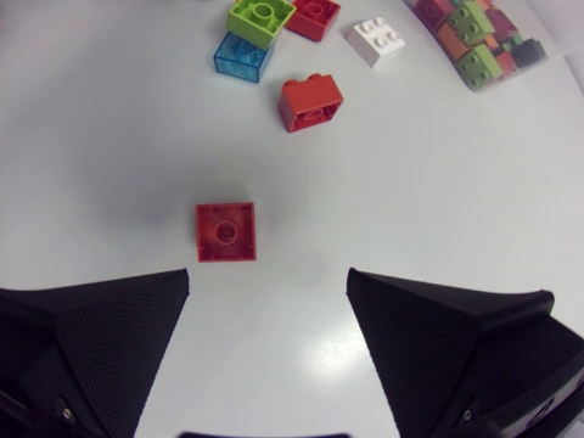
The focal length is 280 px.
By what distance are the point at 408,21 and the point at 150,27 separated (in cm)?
23.1

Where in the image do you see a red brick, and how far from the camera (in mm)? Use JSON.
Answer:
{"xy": [226, 231], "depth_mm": 152}

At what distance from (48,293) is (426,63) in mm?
275

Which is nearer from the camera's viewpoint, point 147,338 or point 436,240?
point 147,338

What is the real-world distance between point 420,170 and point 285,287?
0.125 meters

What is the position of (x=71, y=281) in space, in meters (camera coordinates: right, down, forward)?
(-0.158, 0.048, 0.150)

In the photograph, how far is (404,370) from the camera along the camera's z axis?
67 mm

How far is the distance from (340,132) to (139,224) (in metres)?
0.146

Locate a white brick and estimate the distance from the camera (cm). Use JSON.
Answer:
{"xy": [376, 39], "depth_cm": 16.4}

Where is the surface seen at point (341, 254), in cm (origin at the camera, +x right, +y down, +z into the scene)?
(3.2, 2.3, 17.4)

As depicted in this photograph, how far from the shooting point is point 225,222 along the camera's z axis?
14.6 centimetres

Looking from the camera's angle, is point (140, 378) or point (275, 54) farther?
point (275, 54)

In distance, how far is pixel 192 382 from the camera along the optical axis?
0.158 m

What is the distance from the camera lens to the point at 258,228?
169mm

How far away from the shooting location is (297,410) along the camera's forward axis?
0.166m

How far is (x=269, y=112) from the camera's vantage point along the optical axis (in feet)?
0.568

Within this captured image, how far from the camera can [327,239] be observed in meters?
0.174

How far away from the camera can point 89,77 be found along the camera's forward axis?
0.157 meters
